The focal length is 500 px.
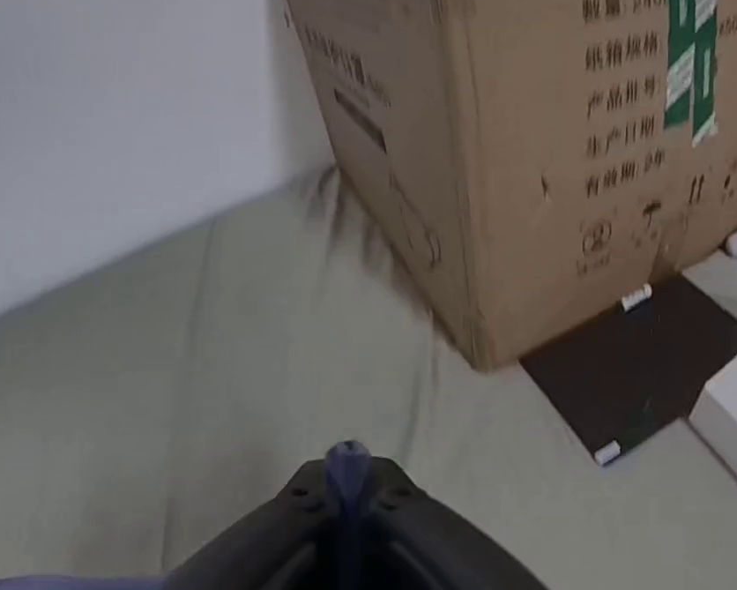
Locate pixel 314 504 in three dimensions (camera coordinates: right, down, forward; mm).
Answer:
(-10, 40, 90)

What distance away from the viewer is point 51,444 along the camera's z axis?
0.614 m

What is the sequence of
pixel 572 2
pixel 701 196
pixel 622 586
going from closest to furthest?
1. pixel 572 2
2. pixel 622 586
3. pixel 701 196

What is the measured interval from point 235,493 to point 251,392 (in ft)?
0.462

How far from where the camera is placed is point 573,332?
0.582 meters

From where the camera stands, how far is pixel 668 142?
44.7 centimetres

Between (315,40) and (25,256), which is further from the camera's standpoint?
(25,256)

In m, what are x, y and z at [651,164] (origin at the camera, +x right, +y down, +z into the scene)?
(0.295, -0.130, 0.456)

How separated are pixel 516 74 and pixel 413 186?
21.6 centimetres

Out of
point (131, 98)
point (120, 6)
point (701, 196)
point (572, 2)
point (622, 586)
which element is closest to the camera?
point (572, 2)

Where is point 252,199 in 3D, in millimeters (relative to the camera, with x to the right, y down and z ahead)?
(-232, -190, 973)

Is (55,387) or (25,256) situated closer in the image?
(55,387)

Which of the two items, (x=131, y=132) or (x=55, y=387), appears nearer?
(x=55, y=387)

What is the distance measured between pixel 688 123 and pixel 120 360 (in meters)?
0.823

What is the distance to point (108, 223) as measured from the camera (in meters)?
0.903

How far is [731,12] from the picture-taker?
37.1 centimetres

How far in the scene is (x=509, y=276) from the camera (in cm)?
48.9

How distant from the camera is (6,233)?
0.824m

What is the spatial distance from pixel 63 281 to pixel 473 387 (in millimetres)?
855

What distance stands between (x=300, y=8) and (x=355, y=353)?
54.9 cm

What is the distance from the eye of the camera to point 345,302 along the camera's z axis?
2.313 feet

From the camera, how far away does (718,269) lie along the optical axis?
589 millimetres

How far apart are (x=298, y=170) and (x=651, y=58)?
2.418 ft
